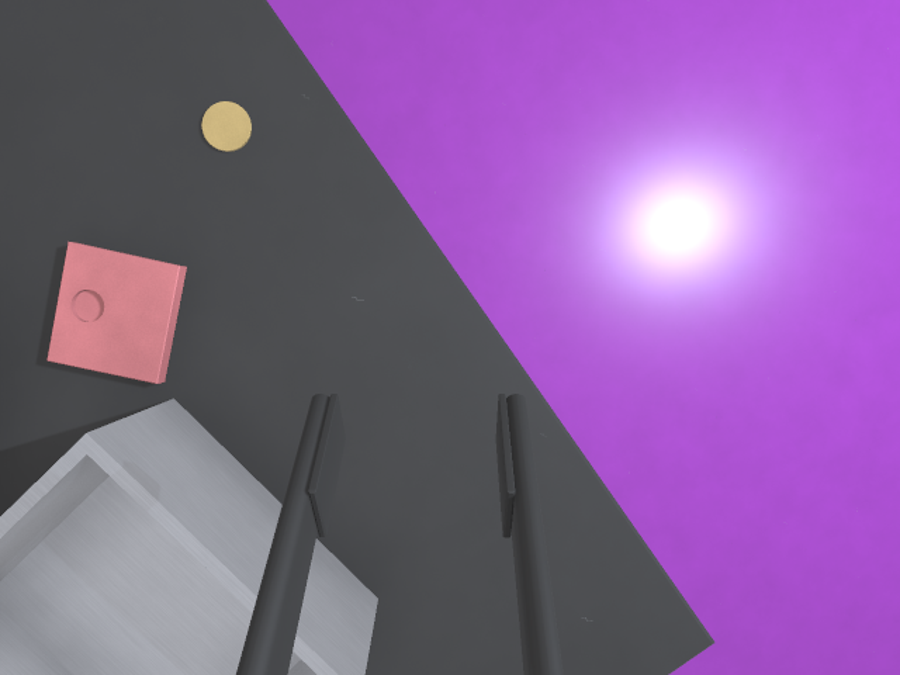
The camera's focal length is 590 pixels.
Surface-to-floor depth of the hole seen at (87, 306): 0.3 centimetres
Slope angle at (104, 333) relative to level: 0°
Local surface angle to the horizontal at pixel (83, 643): 0°
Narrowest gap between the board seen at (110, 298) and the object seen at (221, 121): 6.4 centimetres
